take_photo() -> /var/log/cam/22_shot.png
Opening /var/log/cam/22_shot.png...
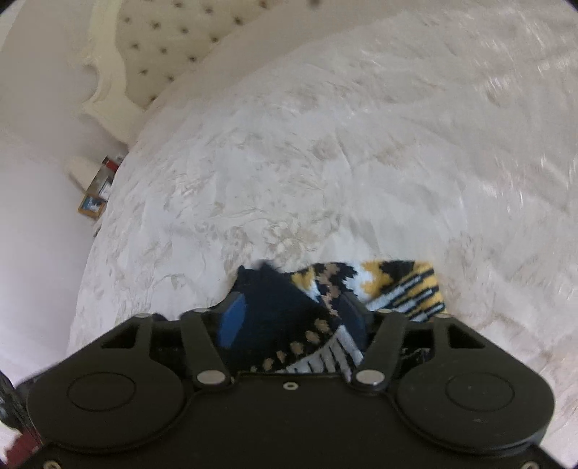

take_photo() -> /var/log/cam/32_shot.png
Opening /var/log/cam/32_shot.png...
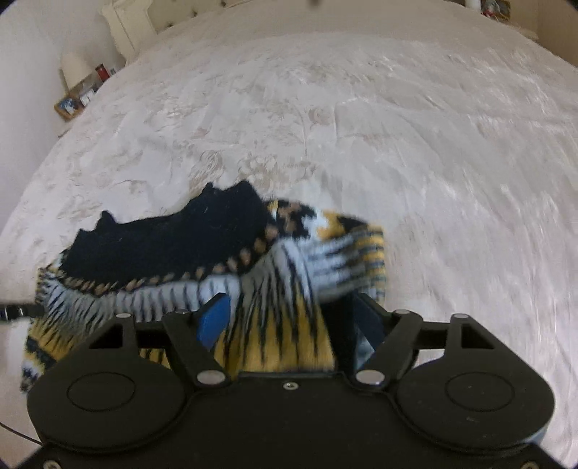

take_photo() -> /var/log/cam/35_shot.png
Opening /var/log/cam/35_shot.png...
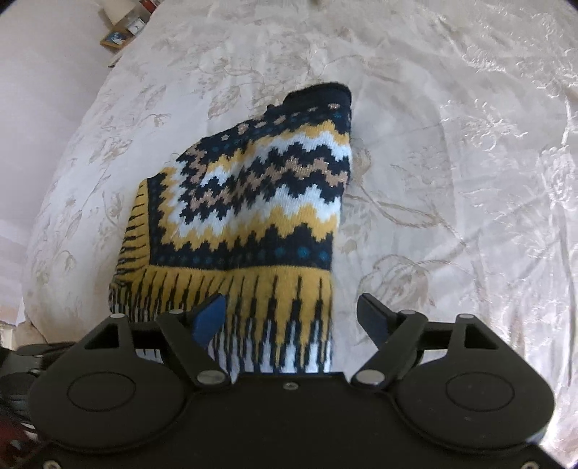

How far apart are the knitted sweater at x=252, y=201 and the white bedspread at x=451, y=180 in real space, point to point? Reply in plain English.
Just about 154 mm.
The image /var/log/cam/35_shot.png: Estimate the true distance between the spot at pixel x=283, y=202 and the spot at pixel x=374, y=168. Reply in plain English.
Roughly 82 mm in a straight line.
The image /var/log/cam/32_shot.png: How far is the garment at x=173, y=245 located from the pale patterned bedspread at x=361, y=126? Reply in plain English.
Close to 239 mm.
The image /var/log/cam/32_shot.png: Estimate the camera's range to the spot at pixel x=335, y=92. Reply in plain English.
It's about 348 mm away.
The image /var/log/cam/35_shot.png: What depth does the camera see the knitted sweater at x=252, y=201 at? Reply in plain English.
About 202 mm.
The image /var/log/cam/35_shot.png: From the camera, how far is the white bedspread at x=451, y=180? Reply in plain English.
I'd estimate 177 mm.
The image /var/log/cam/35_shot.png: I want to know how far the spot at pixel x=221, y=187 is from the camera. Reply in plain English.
Around 231 mm.
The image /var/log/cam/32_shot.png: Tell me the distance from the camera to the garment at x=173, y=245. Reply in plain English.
The garment at x=173, y=245 sits about 247 mm away.
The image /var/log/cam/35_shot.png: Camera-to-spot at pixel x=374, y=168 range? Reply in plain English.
About 207 mm.
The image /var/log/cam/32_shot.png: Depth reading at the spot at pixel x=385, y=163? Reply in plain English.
It's 239 mm away.
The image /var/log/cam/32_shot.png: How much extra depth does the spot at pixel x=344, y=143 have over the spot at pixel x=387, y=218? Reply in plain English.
Depth difference is 61 mm.
